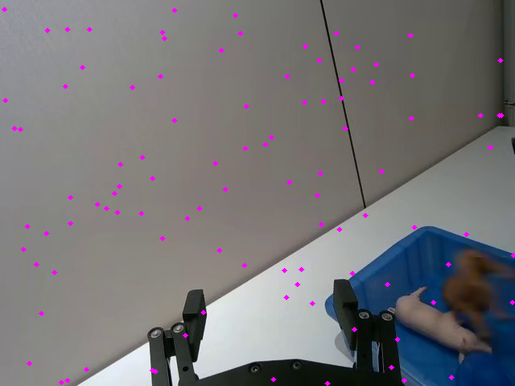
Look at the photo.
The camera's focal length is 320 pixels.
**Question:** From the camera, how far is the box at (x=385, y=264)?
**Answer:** 35.7 cm.

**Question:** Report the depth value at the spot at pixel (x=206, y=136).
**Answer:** Looks like 43.8 cm.

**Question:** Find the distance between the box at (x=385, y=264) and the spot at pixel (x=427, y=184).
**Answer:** Roughly 31.1 cm in a straight line.

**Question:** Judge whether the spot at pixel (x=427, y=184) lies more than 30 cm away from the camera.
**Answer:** yep

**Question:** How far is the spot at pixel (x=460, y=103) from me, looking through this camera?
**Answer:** Roughly 64.9 cm.

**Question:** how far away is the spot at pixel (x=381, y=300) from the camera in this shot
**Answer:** Roughly 36.4 cm.

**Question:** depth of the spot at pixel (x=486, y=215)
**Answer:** 47.7 cm, roughly.

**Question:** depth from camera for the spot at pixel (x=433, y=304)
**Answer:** It's roughly 36.7 cm from the lens.

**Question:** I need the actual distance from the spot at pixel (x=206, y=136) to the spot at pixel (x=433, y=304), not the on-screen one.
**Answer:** About 35.2 cm, straight-line.

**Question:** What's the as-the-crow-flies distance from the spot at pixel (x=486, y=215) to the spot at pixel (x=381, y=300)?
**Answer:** approx 25.1 cm

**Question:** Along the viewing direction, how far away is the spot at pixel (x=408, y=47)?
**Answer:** 55.7 cm from the camera.

